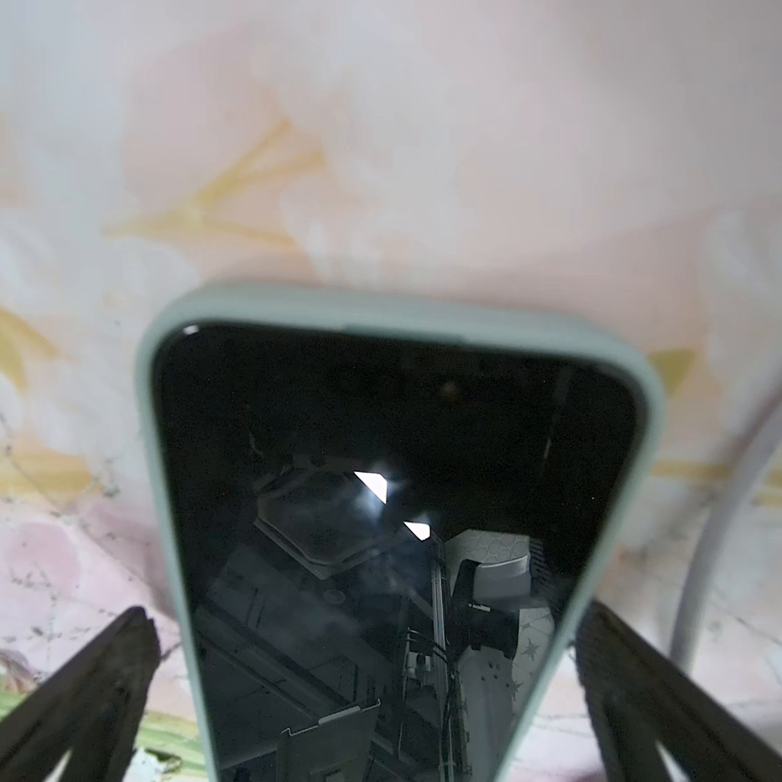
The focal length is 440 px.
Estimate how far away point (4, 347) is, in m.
0.073
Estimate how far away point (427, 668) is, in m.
0.093
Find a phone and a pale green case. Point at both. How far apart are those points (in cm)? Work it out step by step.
Phone: pixel (401, 454), depth ≈ 7.3 cm
Pale green case: pixel (231, 302), depth ≈ 6.4 cm
Offset across the image ≈ 3.4 cm
Depth offset = 7.3 - 6.4 = 0.9 cm
Total distance = √(offset across the image² + depth offset²) = √(3.4² + 0.9²) = 3.5 cm
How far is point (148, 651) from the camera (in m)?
0.093
